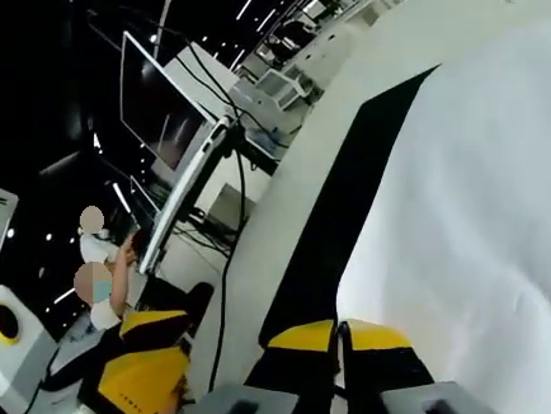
how far away is pixel (x=488, y=259) from the camera in this shot
(Unit: inches) Approximately 3.5 inches
Which is at a greater distance from the camera, pixel (x=495, y=183) or pixel (x=282, y=78)? Pixel (x=282, y=78)
Compute the depth of pixel (x=385, y=22) in camera coordinates. (Unit: inches) Approximately 23.8 inches
Pick the nearer of pixel (x=331, y=38) and pixel (x=395, y=33). Pixel (x=395, y=33)
Tell me how far into the scene pixel (x=188, y=83) sits, measured from the camera. (Unit: inches) Approximately 153.4 inches
In the actual world, pixel (x=488, y=259) is how far from pixel (x=331, y=38)? (Unit: inches) Approximately 100.1 inches
